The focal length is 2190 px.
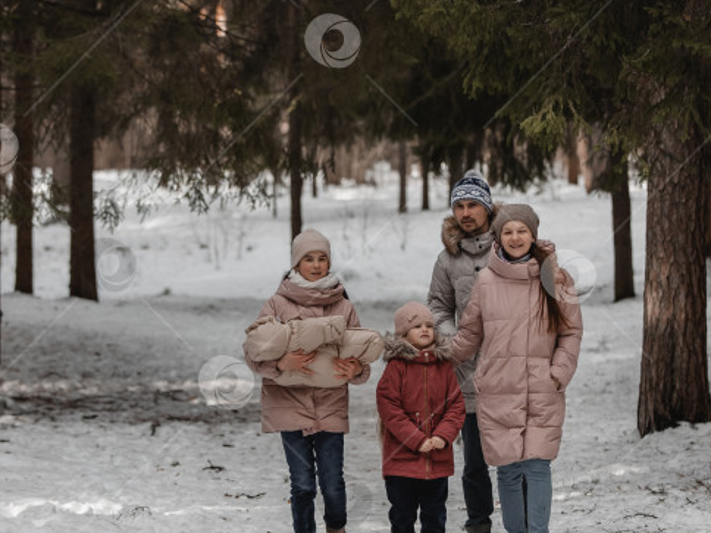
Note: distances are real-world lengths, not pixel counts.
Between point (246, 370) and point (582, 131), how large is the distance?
18603mm

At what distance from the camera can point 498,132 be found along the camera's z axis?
39123 millimetres

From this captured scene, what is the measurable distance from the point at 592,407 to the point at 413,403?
12.4 meters

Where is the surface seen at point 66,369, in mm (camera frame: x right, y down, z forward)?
(-3752, 1337, 28446)

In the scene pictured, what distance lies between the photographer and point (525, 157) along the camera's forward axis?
41.8 m

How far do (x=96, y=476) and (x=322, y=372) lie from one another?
5536 mm

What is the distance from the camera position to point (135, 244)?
63.1m

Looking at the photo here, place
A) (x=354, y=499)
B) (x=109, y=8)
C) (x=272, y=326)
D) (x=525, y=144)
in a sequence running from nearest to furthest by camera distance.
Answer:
(x=272, y=326) < (x=354, y=499) < (x=109, y=8) < (x=525, y=144)

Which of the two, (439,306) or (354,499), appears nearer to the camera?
(439,306)

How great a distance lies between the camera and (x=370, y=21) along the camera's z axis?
2963 centimetres

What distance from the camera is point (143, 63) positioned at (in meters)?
26.1

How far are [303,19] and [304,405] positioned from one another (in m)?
18.9

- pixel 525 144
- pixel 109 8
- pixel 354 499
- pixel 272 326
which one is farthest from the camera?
pixel 525 144

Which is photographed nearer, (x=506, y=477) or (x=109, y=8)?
(x=506, y=477)

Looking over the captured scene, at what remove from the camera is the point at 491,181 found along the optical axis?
41.9m

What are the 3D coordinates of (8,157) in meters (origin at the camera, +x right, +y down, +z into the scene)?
(-3.85, -1.20, 24.24)

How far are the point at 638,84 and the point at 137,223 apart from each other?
5260 centimetres

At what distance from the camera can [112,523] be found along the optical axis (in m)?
14.3

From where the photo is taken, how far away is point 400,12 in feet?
52.6

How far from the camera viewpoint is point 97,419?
2270 centimetres

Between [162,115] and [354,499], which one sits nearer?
[354,499]

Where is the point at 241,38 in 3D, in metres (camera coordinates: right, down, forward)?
(-1.53, -3.05, 29.40)

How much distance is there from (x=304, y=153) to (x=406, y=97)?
7.95 ft
